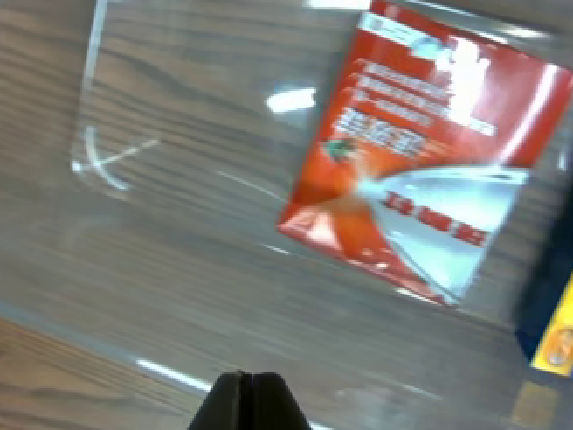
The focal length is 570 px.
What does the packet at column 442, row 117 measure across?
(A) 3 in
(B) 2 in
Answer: A
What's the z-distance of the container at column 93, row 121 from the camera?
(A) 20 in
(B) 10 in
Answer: B
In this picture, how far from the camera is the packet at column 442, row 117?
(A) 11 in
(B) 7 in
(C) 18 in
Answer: B
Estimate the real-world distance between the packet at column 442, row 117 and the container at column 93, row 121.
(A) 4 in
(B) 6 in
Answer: B
